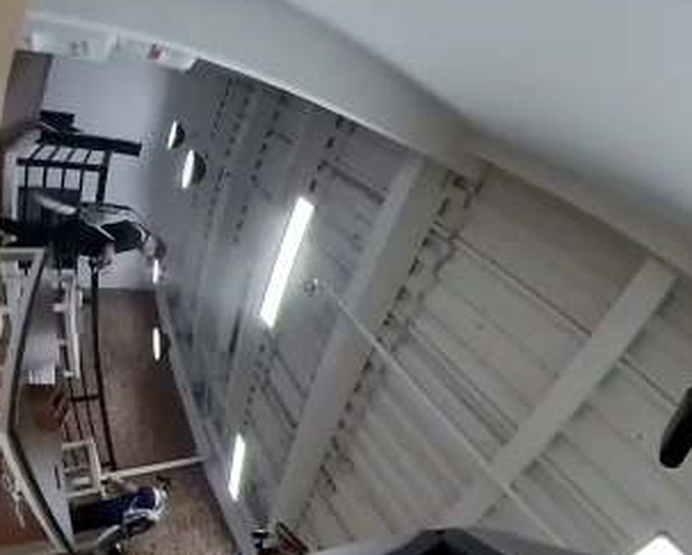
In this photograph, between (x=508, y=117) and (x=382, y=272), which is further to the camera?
(x=382, y=272)

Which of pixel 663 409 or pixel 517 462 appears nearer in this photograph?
pixel 663 409

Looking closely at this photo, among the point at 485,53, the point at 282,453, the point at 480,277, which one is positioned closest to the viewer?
the point at 485,53

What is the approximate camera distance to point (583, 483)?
1.323 metres

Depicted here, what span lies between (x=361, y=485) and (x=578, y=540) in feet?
6.718

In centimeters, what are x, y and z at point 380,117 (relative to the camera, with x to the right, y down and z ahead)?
(13.6, -76.2, 162.3)

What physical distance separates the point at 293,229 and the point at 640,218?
7.921 ft

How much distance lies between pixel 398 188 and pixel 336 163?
1.390 m

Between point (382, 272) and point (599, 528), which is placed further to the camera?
point (382, 272)

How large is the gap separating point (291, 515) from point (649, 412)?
157.40 inches

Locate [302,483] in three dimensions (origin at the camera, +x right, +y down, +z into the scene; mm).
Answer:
(-576, 2221, 3400)

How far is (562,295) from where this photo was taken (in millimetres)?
1640

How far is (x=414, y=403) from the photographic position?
2.458 meters

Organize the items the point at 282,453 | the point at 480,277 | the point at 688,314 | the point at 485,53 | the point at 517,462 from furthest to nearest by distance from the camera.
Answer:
the point at 282,453 > the point at 480,277 > the point at 517,462 > the point at 688,314 > the point at 485,53

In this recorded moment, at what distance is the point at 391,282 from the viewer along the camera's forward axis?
259.6cm

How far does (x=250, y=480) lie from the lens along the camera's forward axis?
4.063 meters

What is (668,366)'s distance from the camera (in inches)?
44.24

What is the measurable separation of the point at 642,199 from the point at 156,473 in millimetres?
5505

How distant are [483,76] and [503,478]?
1.876m

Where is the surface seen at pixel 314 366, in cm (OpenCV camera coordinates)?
(-34.2, 88.2, 342.9)

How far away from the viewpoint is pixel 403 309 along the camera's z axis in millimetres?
2648

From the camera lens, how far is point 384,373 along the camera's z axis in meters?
2.752

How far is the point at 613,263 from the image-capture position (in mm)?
1435
